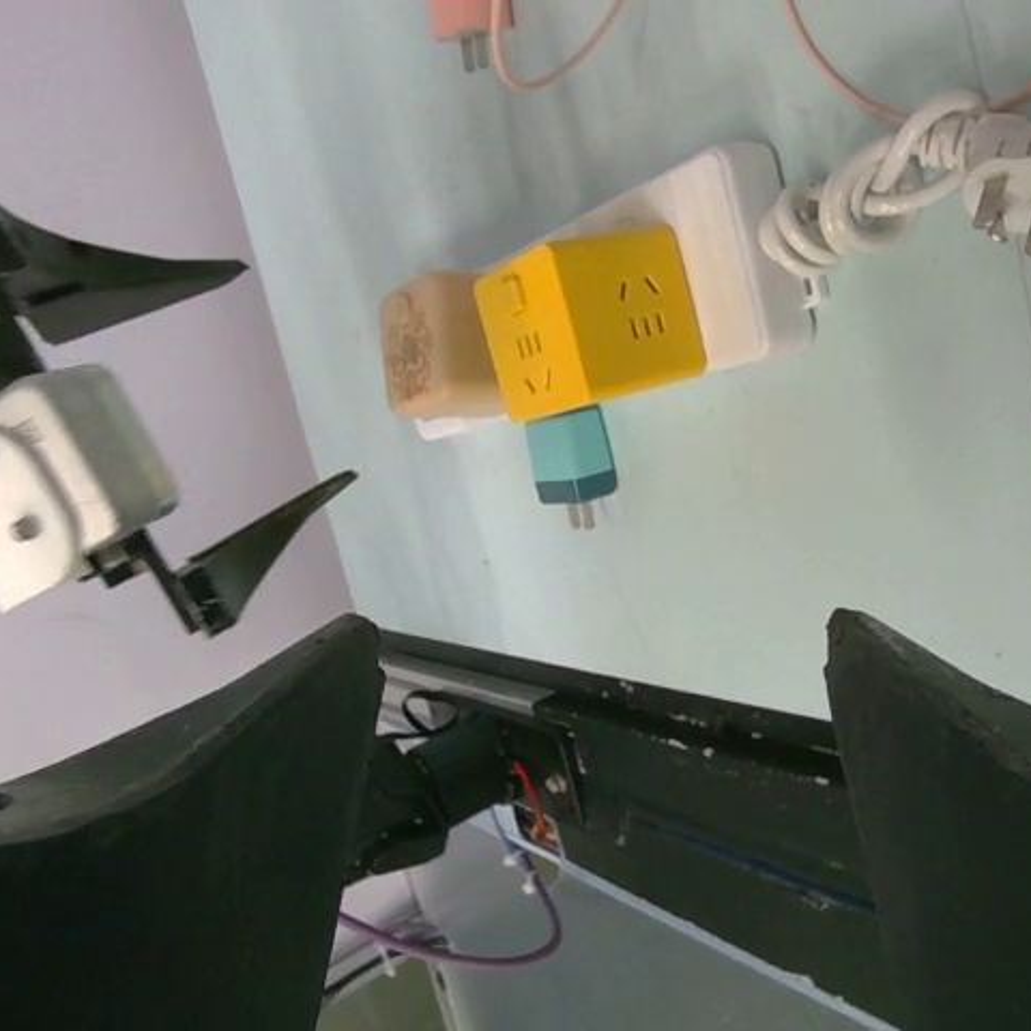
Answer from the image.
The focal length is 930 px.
Which direction, as seen by the camera, would carry the white power strip away from the beige plug rather than toward it: right or left?
right
Which direction, left or right as seen in the image, should the beige plug be nudged to get it farther from the white power strip?
left
